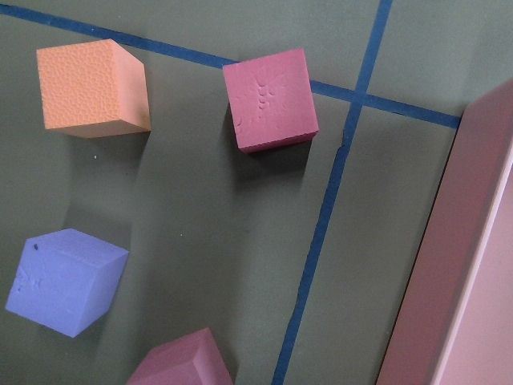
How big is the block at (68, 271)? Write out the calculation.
Actual size ≈ 8.1 cm
Edges: (47, 327), (83, 233)
Apparent size = √((83 - 47)² + (327 - 233)²) = 101 px
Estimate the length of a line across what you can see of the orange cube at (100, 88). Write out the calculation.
Actual size ≈ 8.2 cm
Edges: (42, 95), (145, 83)
Apparent size = √((145 - 42)² + (95 - 83)²) = 104 px
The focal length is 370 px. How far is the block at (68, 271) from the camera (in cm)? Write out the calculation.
Distance from the camera = focal length × actual size / apparent size = 370 × 8.1 / 101 = 29.7 cm
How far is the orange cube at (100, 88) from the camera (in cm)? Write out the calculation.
Distance from the camera = focal length × actual size / apparent size = 370 × 8.2 / 104 = 29.2 cm
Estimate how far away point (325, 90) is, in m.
0.320
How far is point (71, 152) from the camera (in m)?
0.339
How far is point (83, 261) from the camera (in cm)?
28.5
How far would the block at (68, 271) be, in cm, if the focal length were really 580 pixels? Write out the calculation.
Distance from the camera = focal length × actual size / apparent size = 580 × 8.1 / 101 = 46.5 cm
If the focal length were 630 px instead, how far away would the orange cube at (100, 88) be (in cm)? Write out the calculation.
Distance from the camera = focal length × actual size / apparent size = 630 × 8.2 / 104 = 49.7 cm
